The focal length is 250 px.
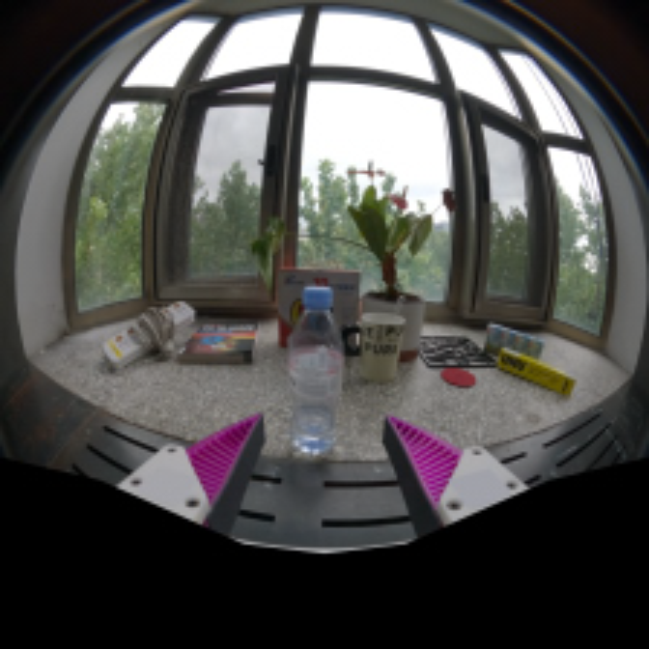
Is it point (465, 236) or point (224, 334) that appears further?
point (465, 236)

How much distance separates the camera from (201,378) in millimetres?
483

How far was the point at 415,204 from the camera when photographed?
89.4cm

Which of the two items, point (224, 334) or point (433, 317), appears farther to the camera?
point (433, 317)

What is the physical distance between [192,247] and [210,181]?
0.287 metres

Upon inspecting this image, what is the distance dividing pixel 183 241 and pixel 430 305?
3.462 ft

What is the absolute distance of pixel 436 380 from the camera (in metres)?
0.513

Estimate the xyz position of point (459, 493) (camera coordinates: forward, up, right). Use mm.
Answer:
(66, -62, 49)

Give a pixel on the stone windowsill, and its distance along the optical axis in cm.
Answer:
[146,398], 37.7 cm

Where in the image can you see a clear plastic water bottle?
[314,372]

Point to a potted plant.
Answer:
(389, 247)

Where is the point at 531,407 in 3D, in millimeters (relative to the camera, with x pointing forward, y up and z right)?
(371, -176, 435)

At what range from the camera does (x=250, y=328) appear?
2.476 feet

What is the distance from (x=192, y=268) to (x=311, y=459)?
0.915 metres

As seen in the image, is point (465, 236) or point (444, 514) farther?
point (465, 236)

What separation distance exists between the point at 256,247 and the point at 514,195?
117.2 cm

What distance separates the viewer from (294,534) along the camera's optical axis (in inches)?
7.23

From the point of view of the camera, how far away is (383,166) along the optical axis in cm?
85.2

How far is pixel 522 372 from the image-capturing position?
1.618 ft

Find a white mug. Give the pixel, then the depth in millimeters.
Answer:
(380, 337), 478 millimeters

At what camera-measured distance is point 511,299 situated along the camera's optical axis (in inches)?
38.04

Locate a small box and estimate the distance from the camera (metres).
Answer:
(221, 346), 0.602 metres
